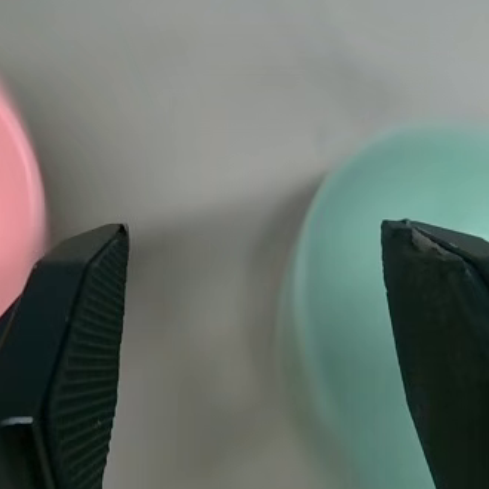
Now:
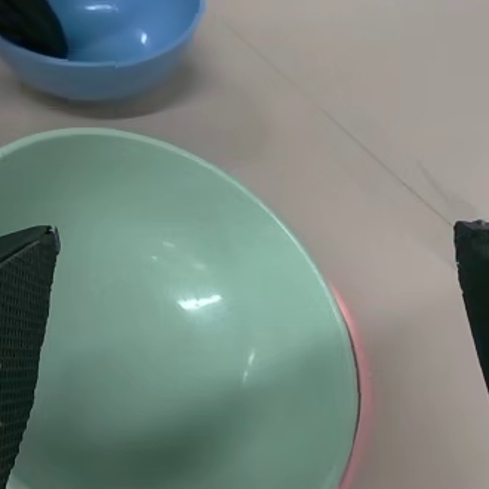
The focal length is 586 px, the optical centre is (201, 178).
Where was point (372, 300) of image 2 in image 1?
[209, 197]
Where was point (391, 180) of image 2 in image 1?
[283, 35]
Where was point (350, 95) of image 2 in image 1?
out of view
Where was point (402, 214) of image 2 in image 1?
[285, 82]
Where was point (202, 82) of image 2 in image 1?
out of view
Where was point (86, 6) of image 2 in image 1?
out of view
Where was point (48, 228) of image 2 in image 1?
on the gripper
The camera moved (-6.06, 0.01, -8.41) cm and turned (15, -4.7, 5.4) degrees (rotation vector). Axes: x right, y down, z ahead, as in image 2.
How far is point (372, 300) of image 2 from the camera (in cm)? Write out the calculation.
Match in image 1: (209, 197)
Lens distortion: small
Corrected for the turn = (209, 197) rotated by (-15, 4.7, -5.4) degrees = (268, 353)
Shift in x = 268 - 372 = -104 px
Pixels from centre = 268 - 201 = 67 px
Depth = (focal length · move right - pixels from centre · move ahead) / shift = (586 · (-6.06) - 67 · (-8.41)) / (-104) = (-3551.16 - (-563.47)) / (-104) = -2987.69 / (-104) = 28.7 cm
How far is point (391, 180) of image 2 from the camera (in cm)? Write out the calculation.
Match in image 1: (283, 35)
Lens distortion: small
Corrected for the turn = (283, 35) rotated by (-15, 4.7, -5.4) degrees = (323, 181)
Shift in x = 323 - 391 = -68 px
Pixels from centre = 323 - 201 = 122 px
Depth = (focal length · move right - pixels from centre · move ahead) / shift = (586 · (-6.06) - 122 · (-8.41)) / (-68) = (-3551.16 - (-1026.02)) / (-68) = -2525.14 / (-68) = 37.1 cm
